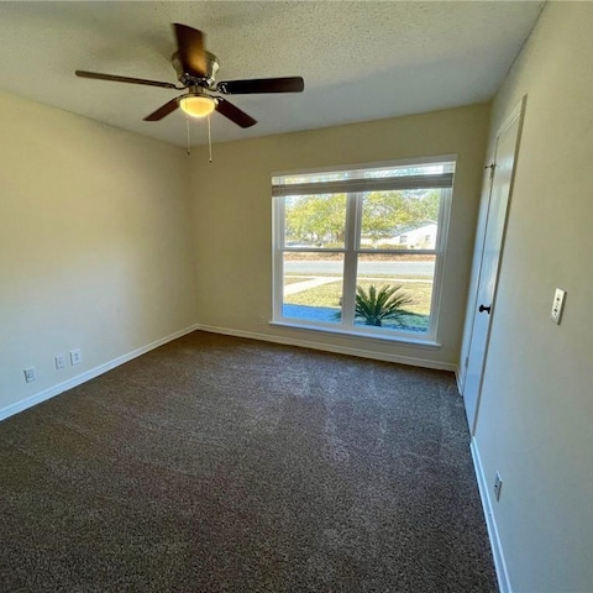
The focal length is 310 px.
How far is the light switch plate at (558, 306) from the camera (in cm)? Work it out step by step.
Endpoints: (562, 288), (554, 322)
Actual size ≈ 11.6 cm
Apparent size = √((562 − 554)² + (322 − 288)²) = 35 px
Distance from the camera = focal length × actual size / apparent size = 310 × 11.6 / 35 = 102.7 cm
